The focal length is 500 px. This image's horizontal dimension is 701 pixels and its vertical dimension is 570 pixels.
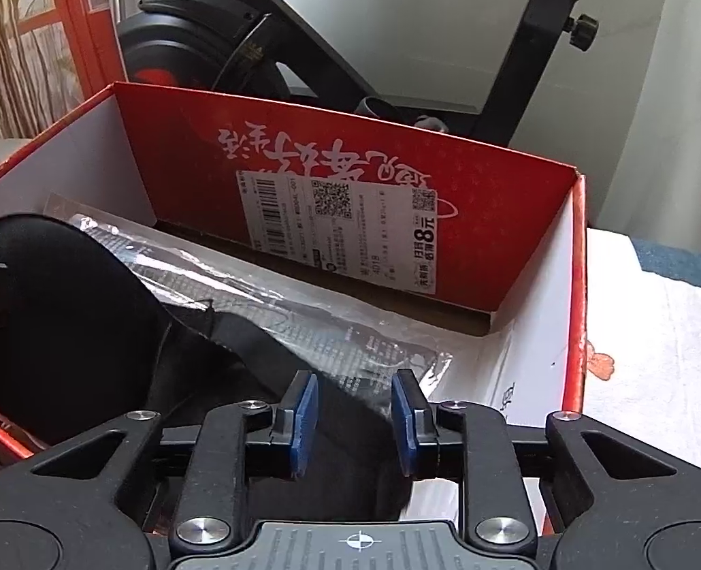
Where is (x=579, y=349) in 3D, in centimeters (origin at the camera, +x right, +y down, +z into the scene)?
(7.9, 2.3, 16.3)

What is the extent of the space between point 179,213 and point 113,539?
0.334 meters

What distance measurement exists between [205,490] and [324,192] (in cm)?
24.8

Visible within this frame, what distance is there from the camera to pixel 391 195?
28.5cm

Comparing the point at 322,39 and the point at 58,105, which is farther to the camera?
the point at 322,39

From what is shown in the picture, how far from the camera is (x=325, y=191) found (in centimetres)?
30.1

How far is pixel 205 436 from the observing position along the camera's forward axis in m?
0.084

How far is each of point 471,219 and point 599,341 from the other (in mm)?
138

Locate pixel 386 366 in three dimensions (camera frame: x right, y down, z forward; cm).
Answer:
(1.9, 4.2, 26.2)

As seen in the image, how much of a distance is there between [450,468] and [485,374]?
17.1 cm

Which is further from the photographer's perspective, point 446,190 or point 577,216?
point 446,190

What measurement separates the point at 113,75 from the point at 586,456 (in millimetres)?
820

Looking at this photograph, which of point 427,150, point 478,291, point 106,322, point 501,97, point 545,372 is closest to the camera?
point 545,372

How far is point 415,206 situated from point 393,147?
37 millimetres

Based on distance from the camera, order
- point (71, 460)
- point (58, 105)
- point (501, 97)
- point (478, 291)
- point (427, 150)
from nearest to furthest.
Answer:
point (71, 460)
point (427, 150)
point (478, 291)
point (58, 105)
point (501, 97)

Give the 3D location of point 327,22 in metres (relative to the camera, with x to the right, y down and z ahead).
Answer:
(-0.051, -0.554, 0.979)

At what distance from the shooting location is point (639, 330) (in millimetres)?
329

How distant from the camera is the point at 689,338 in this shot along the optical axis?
0.323 meters

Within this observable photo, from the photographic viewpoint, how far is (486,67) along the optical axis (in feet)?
3.083

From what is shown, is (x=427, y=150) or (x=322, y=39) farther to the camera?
(x=322, y=39)

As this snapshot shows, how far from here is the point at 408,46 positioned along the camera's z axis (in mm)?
963

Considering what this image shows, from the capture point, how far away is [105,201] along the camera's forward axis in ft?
1.062

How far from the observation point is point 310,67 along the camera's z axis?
76.8cm
